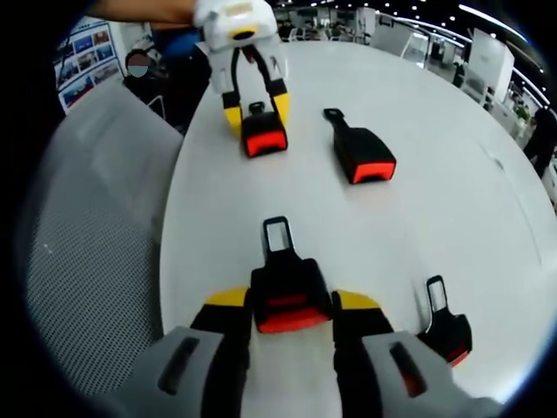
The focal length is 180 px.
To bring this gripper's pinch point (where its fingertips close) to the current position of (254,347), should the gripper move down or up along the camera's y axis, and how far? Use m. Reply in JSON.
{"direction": "down", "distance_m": 0.039}

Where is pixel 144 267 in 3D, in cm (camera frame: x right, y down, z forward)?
(-15.6, 5.9, 15.4)

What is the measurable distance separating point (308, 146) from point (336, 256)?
13.8cm

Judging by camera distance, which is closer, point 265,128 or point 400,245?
point 400,245

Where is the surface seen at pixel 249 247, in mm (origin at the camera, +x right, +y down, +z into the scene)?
(-31, 29, 155)

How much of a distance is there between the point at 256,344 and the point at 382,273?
0.374 feet

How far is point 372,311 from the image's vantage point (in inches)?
3.08

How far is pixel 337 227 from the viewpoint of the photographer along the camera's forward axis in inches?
6.18

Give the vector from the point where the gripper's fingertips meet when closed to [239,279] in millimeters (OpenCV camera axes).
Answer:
(-41, -9, 16)

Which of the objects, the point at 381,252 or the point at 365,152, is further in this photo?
the point at 365,152

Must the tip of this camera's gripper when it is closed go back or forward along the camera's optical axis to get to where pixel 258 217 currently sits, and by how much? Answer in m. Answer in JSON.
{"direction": "forward", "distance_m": 0.044}

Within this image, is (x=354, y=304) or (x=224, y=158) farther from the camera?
(x=224, y=158)

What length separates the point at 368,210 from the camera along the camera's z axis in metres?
0.162

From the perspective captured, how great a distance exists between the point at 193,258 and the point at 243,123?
17.0 centimetres

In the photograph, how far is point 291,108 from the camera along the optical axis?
273 mm

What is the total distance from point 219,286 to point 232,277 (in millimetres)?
14

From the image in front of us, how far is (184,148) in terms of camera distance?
250mm

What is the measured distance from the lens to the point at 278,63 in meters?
0.173

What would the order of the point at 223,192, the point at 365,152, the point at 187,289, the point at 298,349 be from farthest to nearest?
the point at 223,192 > the point at 365,152 > the point at 187,289 > the point at 298,349

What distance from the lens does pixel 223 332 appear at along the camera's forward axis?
6.5 cm

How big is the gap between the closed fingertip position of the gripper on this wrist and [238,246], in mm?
64

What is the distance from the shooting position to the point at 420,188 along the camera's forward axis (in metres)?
0.169

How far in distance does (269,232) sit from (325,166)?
0.316 ft

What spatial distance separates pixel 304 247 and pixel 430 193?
160mm

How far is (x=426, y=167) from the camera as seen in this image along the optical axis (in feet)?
0.607

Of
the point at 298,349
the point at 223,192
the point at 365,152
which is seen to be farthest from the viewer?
the point at 223,192

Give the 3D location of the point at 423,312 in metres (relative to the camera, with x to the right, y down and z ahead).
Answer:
(0.116, 0.083, 0.107)
